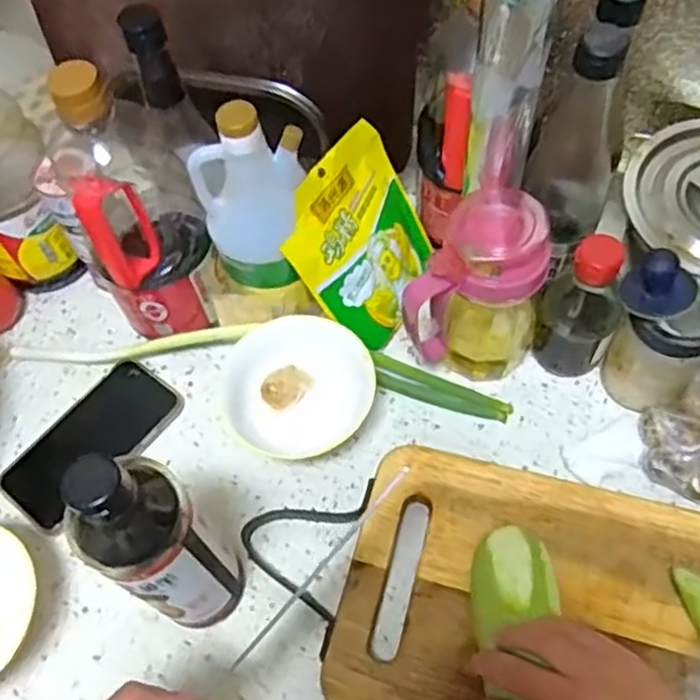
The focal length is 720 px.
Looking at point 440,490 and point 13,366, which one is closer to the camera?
point 440,490

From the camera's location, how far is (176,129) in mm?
582

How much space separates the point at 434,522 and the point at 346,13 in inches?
15.62

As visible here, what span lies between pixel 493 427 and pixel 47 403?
0.385 m

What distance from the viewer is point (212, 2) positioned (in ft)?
1.882

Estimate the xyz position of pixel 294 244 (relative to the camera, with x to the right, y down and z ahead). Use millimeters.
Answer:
(-42, -80, 542)

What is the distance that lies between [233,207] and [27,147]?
0.629 feet

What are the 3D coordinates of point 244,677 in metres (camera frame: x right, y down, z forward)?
(-0.074, 0.231, 0.505)

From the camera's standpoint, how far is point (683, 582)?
49.6 centimetres

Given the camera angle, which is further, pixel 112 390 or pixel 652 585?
pixel 112 390

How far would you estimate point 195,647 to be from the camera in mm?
522

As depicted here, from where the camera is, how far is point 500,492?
0.544m

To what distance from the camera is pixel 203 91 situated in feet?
1.899

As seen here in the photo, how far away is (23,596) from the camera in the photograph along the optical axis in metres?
0.541

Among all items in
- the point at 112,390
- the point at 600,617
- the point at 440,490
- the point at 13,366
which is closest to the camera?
the point at 600,617

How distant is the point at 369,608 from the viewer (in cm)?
50.4

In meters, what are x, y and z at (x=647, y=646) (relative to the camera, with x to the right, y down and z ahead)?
(0.203, 0.202, 0.489)

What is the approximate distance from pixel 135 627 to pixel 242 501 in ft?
0.393

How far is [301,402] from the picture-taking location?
59.2 cm

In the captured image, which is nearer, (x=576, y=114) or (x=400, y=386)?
(x=576, y=114)

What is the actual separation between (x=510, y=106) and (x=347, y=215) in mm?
168

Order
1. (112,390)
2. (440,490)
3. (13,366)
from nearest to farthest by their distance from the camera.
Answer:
(440,490) → (13,366) → (112,390)

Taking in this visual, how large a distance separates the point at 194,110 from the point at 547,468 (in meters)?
0.405
